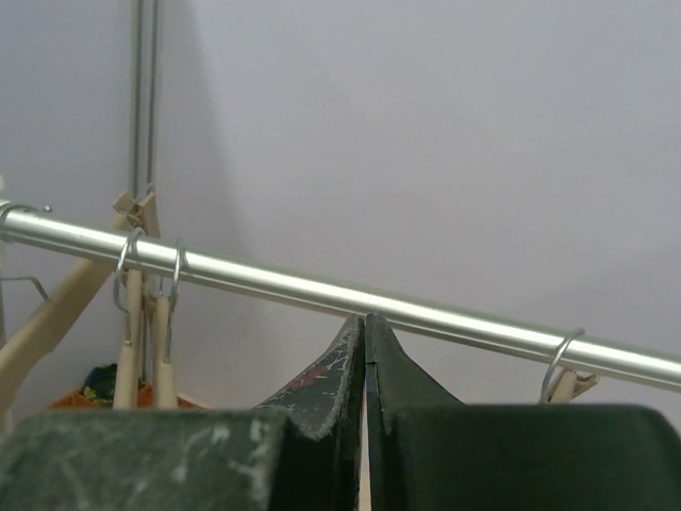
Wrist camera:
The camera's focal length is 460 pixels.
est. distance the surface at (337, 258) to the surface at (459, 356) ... 25 cm
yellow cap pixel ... no yellow cap in view
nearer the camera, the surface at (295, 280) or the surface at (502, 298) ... the surface at (295, 280)
